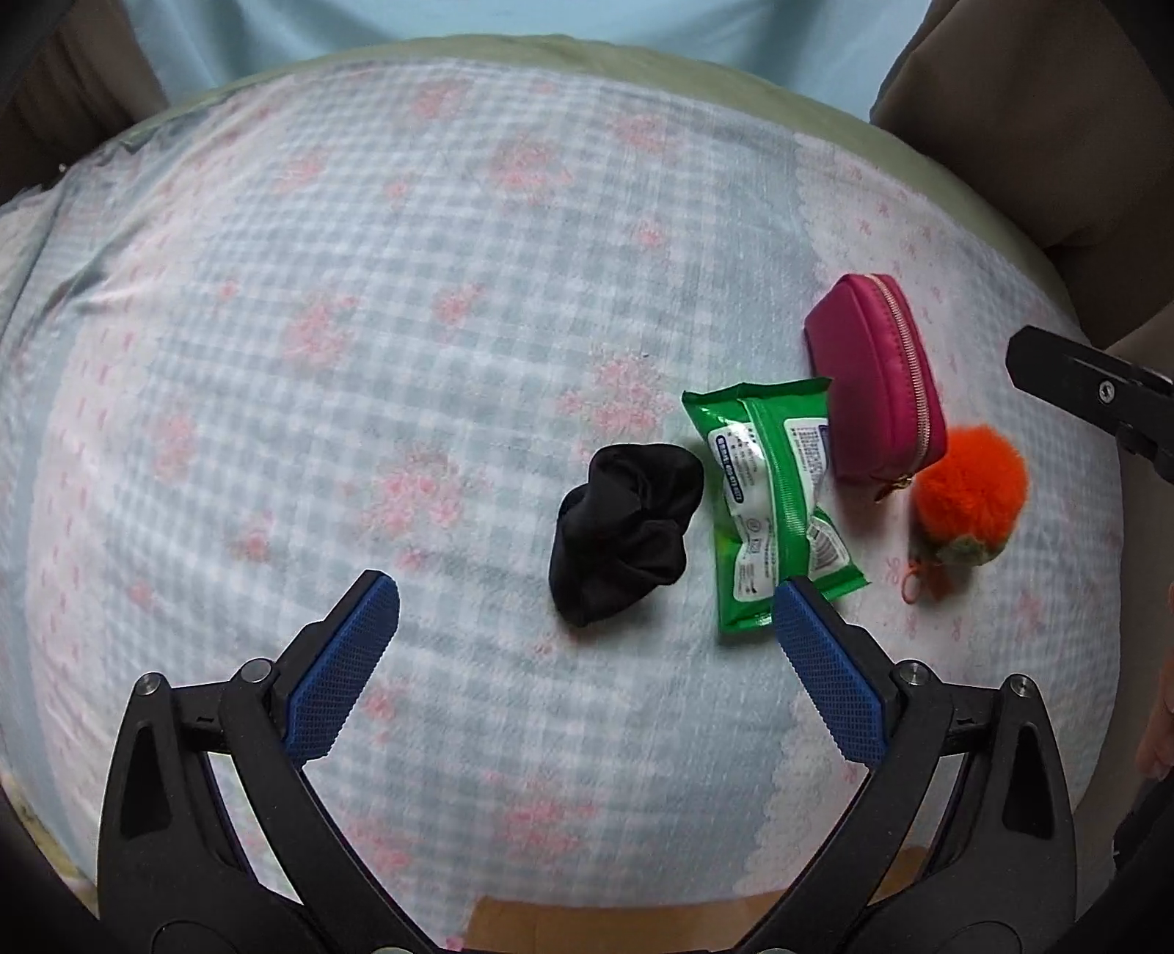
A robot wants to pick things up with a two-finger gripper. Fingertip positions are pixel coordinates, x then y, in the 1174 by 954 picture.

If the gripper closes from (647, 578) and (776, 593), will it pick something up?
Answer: No

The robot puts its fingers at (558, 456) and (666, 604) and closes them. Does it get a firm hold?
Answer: Yes

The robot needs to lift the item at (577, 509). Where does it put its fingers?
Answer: [[532, 526], [698, 552]]

